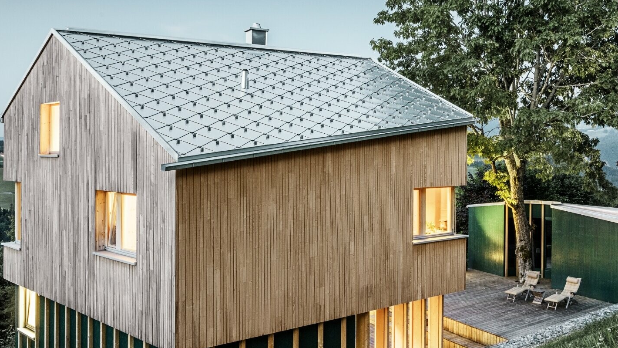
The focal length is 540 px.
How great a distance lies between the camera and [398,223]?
931 cm

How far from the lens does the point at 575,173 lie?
1441 cm

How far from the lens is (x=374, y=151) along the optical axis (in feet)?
29.3

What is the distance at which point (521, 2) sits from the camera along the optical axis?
43.5ft

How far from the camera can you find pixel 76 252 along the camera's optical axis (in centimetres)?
930

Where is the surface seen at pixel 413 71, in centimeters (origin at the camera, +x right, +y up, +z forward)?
(304, 298, 1521)

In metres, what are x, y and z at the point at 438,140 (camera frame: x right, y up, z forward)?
(2.38, 0.61, 9.64)

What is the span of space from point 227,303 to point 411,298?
3524mm

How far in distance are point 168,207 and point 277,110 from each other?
228 cm

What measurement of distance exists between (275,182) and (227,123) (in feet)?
3.58

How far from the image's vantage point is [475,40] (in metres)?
13.4

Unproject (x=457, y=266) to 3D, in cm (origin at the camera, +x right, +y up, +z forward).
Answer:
(289, -180, 1021)

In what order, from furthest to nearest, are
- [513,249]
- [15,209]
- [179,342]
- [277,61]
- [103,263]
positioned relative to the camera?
1. [513,249]
2. [15,209]
3. [277,61]
4. [103,263]
5. [179,342]

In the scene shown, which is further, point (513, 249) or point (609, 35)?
point (513, 249)

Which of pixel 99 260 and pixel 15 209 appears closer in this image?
pixel 99 260

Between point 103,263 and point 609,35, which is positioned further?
point 609,35

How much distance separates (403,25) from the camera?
605 inches

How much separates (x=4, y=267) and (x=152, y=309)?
5.98 meters

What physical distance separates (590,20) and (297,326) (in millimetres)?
10190

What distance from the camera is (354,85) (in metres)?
10.0

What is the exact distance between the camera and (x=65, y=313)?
33.6 ft

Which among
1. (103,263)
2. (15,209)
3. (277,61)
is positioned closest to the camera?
(103,263)

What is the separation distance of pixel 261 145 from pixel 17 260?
6.74m
